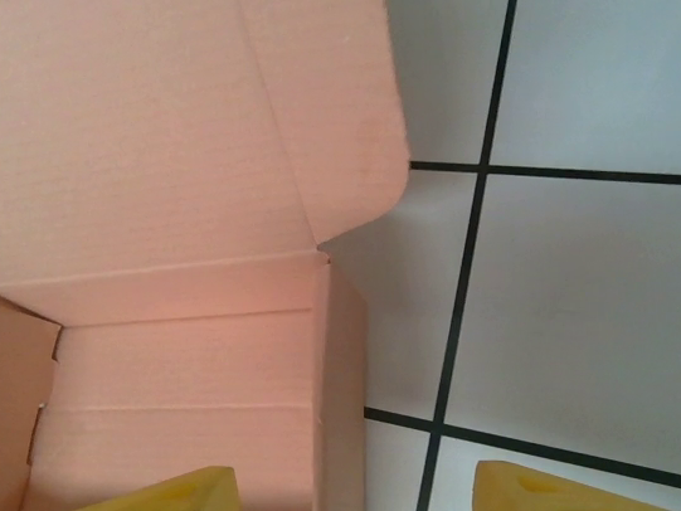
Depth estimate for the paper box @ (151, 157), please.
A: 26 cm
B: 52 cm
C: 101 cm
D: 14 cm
D: 14 cm
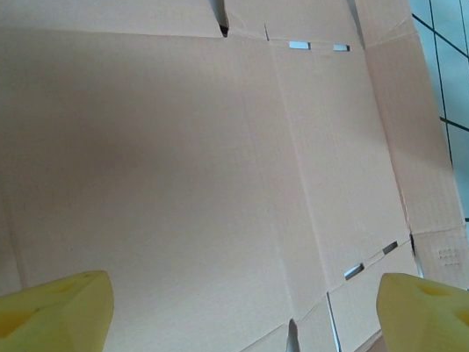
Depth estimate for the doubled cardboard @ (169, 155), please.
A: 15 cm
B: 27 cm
A: 15 cm
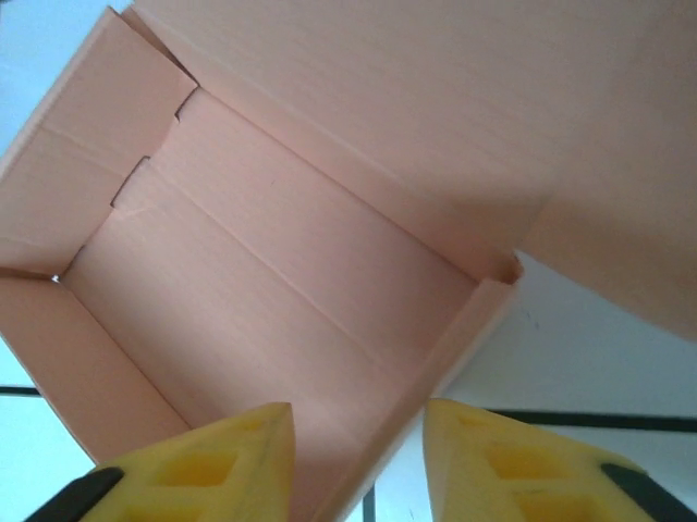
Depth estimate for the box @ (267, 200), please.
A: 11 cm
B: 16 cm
B: 16 cm
